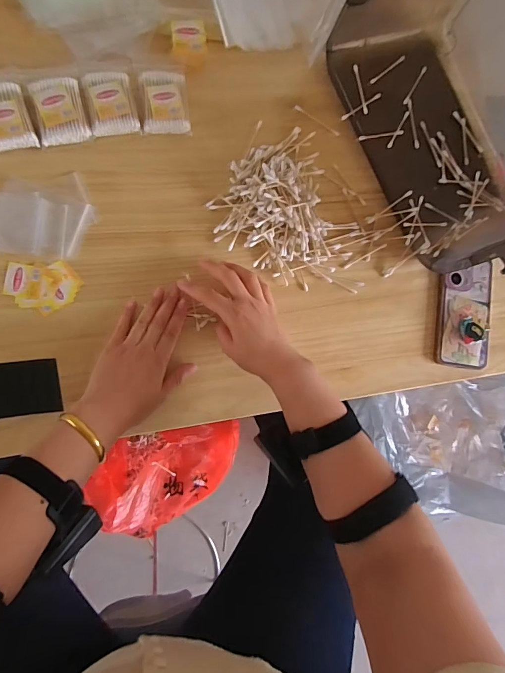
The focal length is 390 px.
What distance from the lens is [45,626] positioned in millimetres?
426

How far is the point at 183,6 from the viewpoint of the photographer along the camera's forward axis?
493 mm

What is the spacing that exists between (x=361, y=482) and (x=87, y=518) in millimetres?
260

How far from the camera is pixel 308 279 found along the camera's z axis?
1.712ft

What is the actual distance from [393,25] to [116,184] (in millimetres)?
487

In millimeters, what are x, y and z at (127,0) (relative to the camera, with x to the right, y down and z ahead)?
(-157, -412, 482)

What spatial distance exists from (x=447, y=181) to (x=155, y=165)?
40.8cm

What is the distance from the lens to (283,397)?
0.40 metres

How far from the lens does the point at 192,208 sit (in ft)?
1.63

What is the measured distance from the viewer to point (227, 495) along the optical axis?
3.154 ft

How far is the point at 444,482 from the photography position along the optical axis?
0.93 meters

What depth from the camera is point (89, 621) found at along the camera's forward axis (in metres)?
0.46

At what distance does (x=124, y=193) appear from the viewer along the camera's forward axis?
1.555 ft

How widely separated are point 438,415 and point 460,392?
0.08 metres

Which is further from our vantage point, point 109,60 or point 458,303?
point 458,303

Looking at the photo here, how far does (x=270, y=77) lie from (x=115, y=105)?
0.690 ft

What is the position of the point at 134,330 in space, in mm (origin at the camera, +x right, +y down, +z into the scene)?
(-141, -6, 444)

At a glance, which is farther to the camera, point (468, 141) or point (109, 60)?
point (468, 141)

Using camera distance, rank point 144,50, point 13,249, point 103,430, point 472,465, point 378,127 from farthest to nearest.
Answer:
point 472,465 > point 378,127 > point 144,50 > point 13,249 > point 103,430

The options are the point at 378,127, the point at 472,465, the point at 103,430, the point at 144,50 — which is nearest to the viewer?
the point at 103,430

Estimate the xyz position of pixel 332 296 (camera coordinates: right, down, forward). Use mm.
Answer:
(104, -52, 528)

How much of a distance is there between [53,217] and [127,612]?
1.707ft

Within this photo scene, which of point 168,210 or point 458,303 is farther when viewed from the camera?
point 458,303
